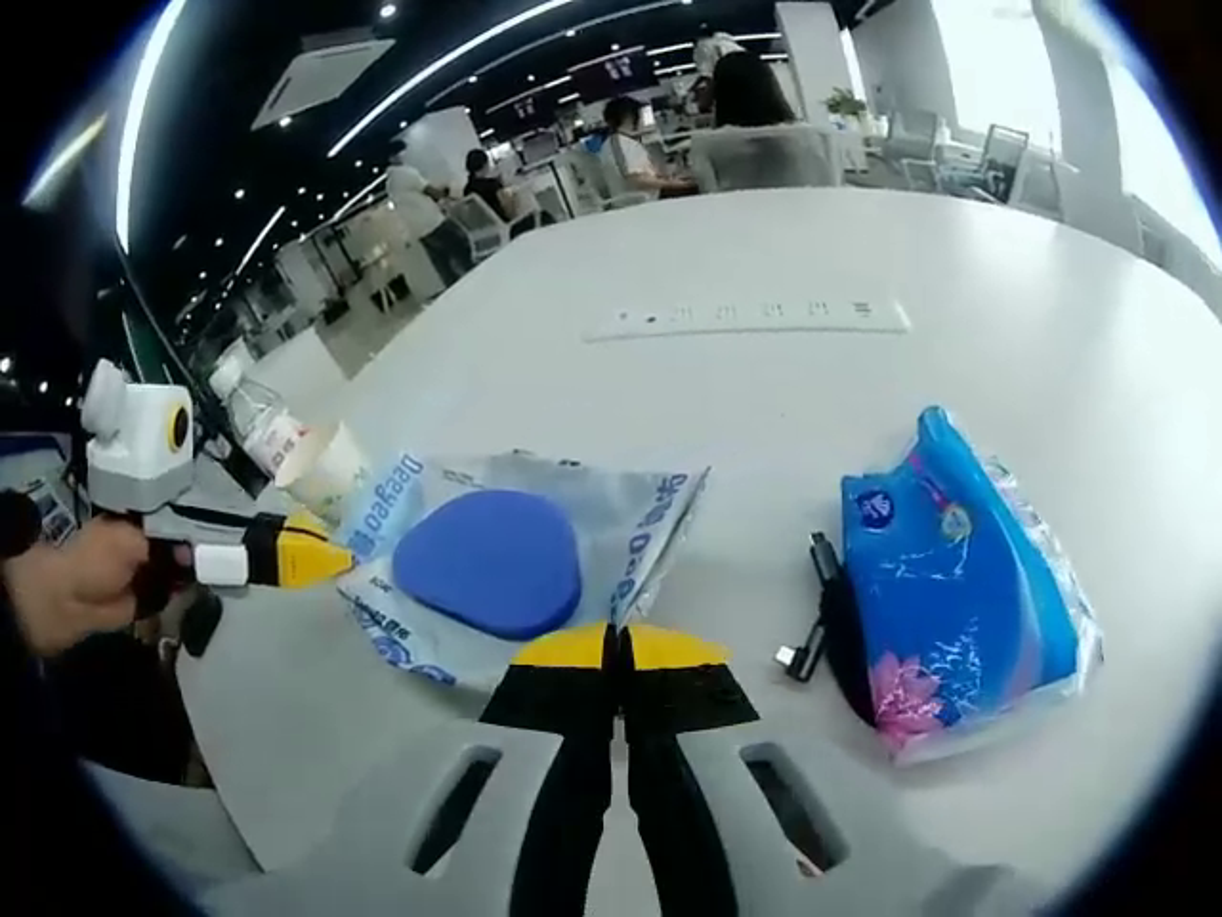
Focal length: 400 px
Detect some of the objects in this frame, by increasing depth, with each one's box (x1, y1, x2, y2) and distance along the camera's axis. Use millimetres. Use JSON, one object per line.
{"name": "clear plastic packaging bag", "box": [336, 453, 710, 690], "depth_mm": 166}
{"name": "blue rounded object", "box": [391, 491, 582, 640], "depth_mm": 168}
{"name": "paper cup", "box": [275, 424, 369, 527], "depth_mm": 220}
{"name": "white power strip", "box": [584, 298, 911, 342], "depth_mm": 316}
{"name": "office chair", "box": [691, 124, 842, 193], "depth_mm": 839}
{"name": "office chair", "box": [449, 195, 508, 264], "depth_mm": 2465}

